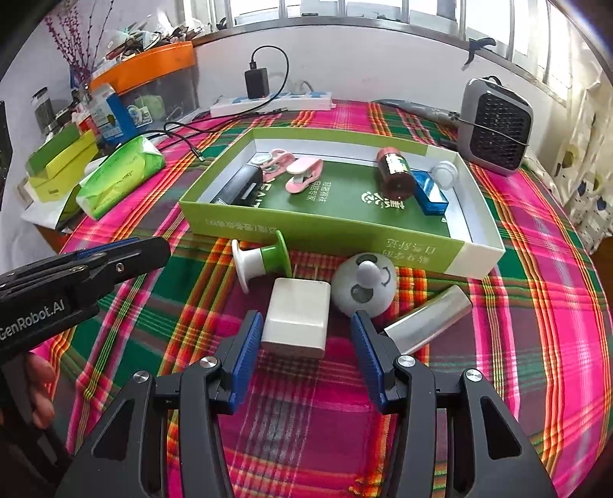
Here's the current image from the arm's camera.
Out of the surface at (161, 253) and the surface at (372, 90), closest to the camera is the surface at (161, 253).
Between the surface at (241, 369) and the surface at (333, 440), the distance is 7 centimeters.
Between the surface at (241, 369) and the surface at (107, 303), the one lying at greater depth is the surface at (107, 303).
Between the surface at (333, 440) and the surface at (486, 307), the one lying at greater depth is the surface at (486, 307).
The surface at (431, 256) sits 14 centimeters from the camera.
